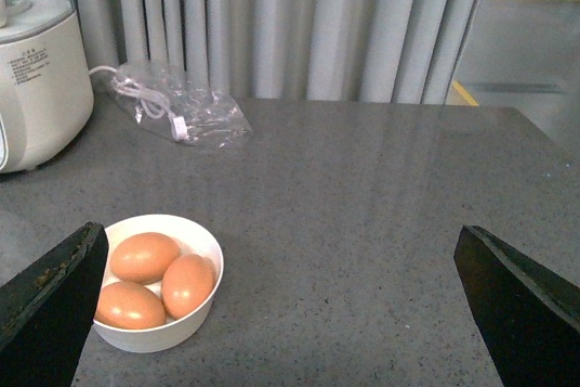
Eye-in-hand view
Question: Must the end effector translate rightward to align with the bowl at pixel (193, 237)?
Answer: No

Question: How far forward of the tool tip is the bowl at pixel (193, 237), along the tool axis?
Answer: 8.3 inches

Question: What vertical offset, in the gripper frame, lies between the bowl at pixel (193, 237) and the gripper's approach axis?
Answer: 7.7 inches down

